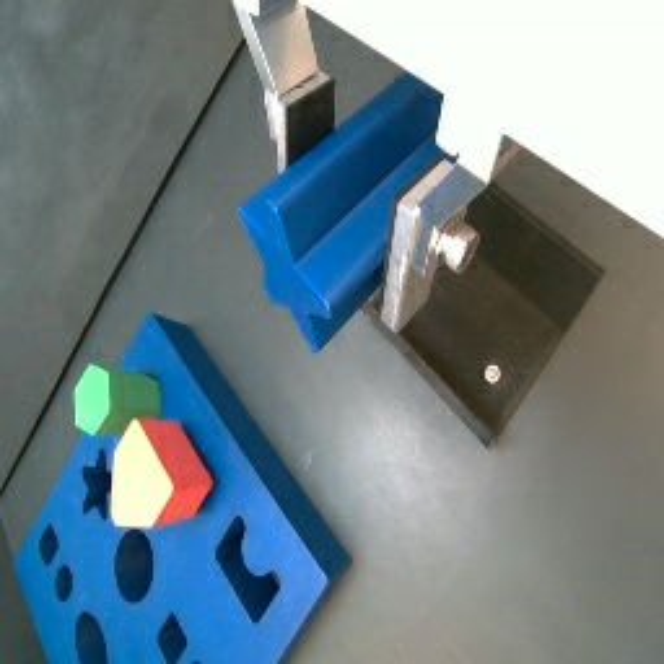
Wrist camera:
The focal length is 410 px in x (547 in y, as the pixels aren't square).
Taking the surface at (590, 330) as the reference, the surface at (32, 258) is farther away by 147 millimetres.
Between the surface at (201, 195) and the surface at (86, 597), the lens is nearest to the surface at (86, 597).
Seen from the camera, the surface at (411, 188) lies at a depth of 109 millimetres.
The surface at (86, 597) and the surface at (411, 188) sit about 381 millimetres from each other.
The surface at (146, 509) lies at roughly 267 millimetres from the camera.
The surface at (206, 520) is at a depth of 308 millimetres.
